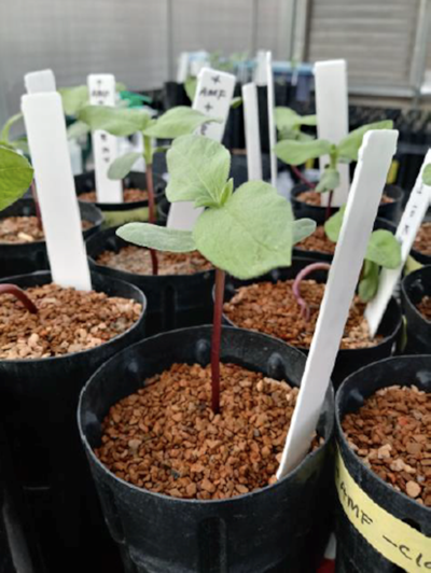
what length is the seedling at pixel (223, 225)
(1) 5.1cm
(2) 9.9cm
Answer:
(2) 9.9cm
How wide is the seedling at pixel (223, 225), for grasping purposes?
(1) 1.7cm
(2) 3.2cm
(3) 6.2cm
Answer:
(3) 6.2cm
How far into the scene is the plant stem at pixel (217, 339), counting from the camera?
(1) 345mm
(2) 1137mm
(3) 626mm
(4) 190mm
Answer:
(1) 345mm
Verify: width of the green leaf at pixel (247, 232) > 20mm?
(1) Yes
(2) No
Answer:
(1) Yes
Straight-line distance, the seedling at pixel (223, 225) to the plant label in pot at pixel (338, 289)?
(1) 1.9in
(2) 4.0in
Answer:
(1) 1.9in
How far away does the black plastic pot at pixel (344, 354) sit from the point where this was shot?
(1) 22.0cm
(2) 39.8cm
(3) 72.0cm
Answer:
(2) 39.8cm
